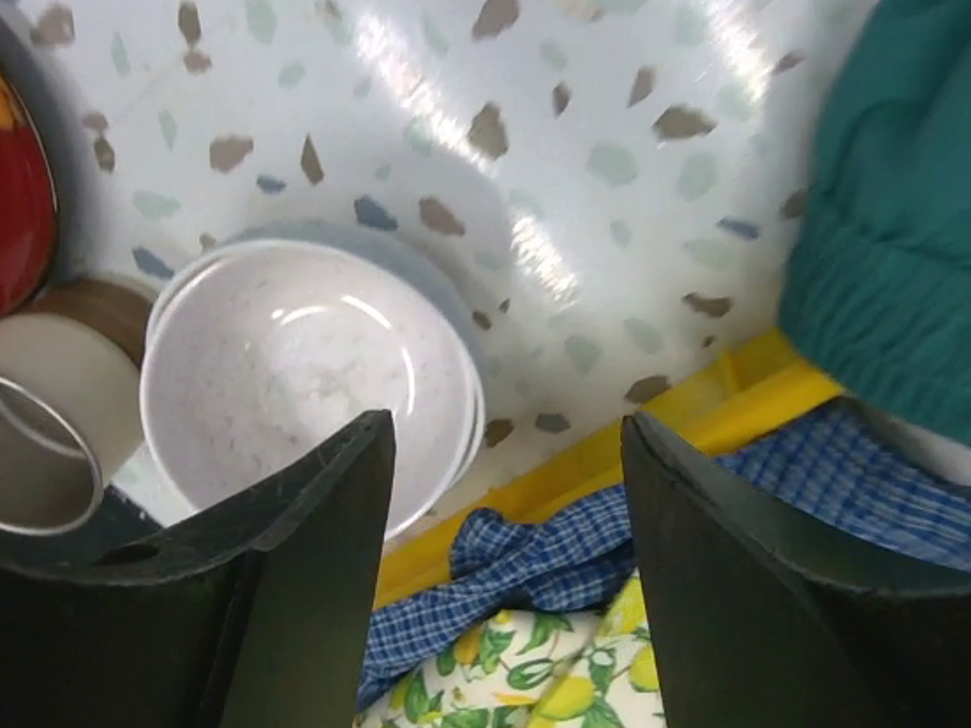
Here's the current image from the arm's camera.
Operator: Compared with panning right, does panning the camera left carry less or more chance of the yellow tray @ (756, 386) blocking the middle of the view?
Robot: less
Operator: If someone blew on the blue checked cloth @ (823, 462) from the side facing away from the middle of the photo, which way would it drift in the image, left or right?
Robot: left
